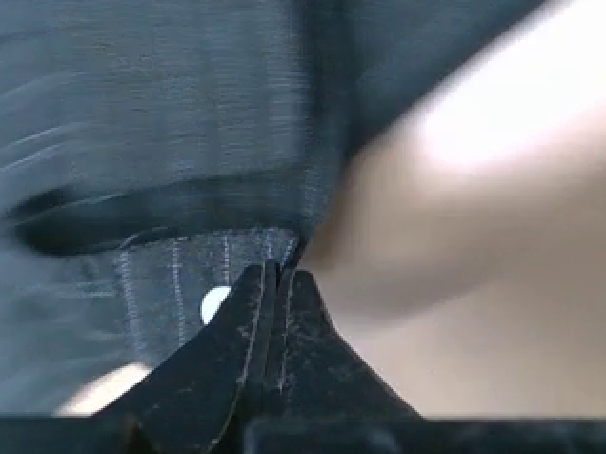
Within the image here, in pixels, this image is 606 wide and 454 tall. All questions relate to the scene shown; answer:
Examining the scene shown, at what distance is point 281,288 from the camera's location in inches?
5.09

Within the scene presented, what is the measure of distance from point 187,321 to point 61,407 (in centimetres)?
7.5

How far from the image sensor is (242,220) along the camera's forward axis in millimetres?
193

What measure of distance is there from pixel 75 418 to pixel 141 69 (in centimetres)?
16.8

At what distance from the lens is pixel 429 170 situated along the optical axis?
168 millimetres

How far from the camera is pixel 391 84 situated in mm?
164

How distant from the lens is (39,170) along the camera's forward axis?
0.731ft

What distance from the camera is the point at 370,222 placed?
7.04 inches

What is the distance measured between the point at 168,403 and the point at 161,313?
0.135 meters

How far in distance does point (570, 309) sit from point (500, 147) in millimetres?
38

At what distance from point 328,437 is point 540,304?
0.460 feet

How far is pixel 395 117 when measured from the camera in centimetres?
16.6

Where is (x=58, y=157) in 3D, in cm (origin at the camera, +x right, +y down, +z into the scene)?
(-7.1, -2.0, 21.7)

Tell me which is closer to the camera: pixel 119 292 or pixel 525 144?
pixel 525 144

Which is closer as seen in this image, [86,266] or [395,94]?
[395,94]

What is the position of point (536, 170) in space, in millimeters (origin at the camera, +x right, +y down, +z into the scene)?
(49, -12, 156)

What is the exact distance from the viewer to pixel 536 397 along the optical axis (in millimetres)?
170

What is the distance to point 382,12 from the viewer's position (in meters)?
0.160

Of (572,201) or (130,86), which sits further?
(130,86)

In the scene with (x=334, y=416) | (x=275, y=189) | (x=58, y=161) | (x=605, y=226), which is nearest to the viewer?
(x=334, y=416)

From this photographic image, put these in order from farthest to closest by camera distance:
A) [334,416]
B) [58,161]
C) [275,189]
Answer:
[58,161]
[275,189]
[334,416]

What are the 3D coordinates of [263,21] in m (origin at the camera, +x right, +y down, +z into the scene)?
(-0.009, -0.047, 0.171)

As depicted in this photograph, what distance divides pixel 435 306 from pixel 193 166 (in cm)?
7.1
